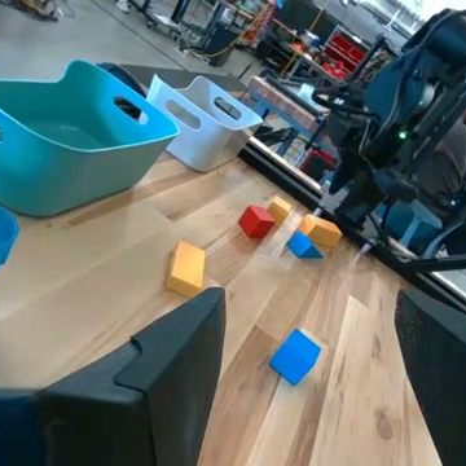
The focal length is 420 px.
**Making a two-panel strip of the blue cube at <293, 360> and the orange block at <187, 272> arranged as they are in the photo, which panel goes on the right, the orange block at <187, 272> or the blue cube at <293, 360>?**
the blue cube

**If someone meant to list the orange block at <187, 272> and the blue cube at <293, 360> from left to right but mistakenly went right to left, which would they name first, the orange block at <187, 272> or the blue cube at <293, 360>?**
the blue cube

